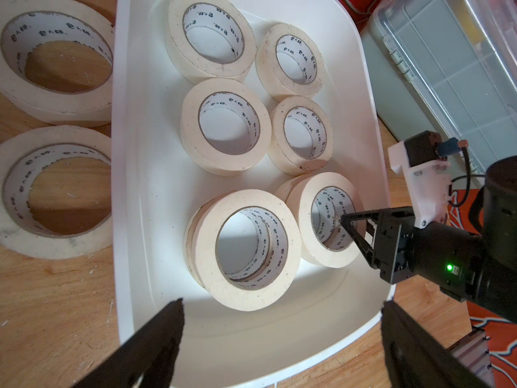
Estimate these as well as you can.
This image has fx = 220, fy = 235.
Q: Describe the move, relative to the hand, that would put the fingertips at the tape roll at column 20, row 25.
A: Left 0.243 m, up 0.124 m and forward 0.185 m.
